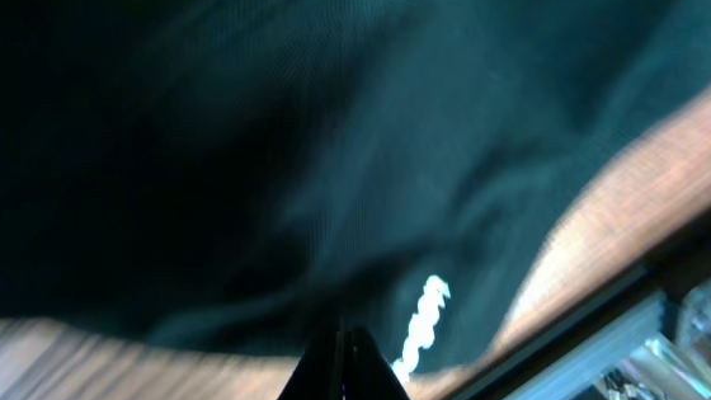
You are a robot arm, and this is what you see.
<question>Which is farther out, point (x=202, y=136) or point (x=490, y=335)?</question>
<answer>point (x=490, y=335)</answer>
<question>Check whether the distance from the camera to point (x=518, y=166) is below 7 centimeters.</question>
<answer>no</answer>
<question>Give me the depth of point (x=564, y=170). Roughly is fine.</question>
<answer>approx. 14 centimeters</answer>
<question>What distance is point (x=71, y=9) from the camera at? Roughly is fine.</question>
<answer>approx. 6 centimeters</answer>
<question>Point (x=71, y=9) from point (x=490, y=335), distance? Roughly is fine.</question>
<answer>approx. 18 centimeters</answer>
